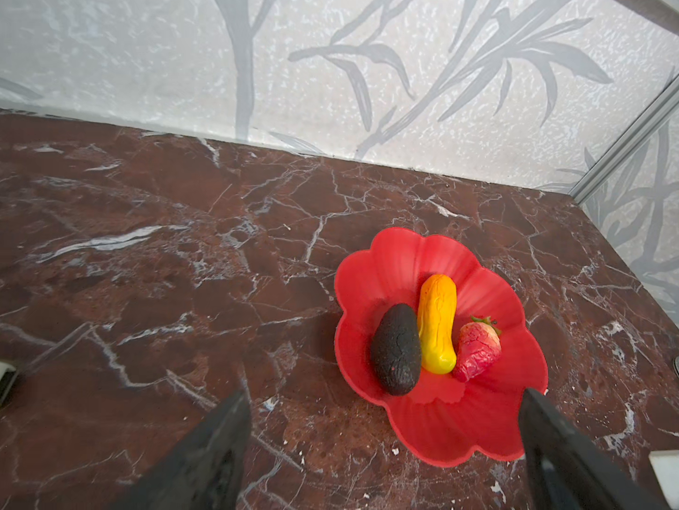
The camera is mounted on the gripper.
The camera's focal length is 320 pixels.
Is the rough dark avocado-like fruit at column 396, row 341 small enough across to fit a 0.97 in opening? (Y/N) N
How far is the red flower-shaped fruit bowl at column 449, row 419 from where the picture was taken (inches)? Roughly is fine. 13 in
